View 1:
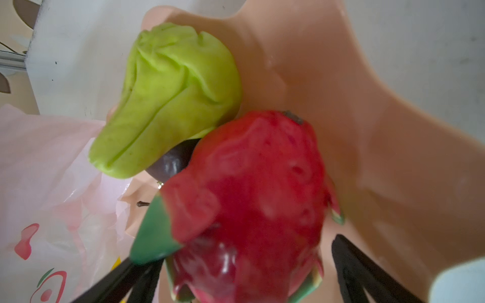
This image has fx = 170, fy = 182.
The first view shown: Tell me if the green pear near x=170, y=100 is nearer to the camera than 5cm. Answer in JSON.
{"answer": false}
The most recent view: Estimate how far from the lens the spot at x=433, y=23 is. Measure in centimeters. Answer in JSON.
{"answer_cm": 9.4}
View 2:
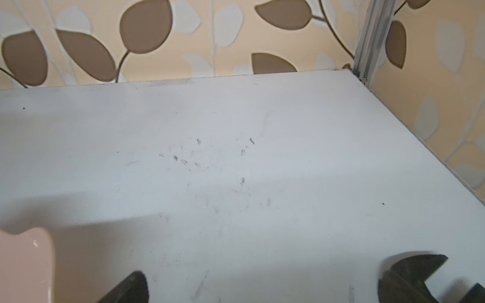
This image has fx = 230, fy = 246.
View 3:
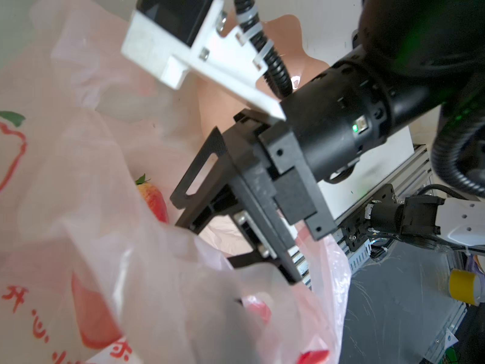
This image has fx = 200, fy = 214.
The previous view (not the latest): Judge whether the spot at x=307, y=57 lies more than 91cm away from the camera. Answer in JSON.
{"answer": false}
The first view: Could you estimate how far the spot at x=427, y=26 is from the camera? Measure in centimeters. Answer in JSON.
{"answer_cm": 9.6}
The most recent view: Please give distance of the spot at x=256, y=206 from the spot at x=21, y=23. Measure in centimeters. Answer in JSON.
{"answer_cm": 34.2}
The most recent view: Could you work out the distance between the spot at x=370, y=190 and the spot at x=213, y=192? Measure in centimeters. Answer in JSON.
{"answer_cm": 52.0}
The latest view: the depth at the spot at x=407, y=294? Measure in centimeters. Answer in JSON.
{"answer_cm": 58.6}
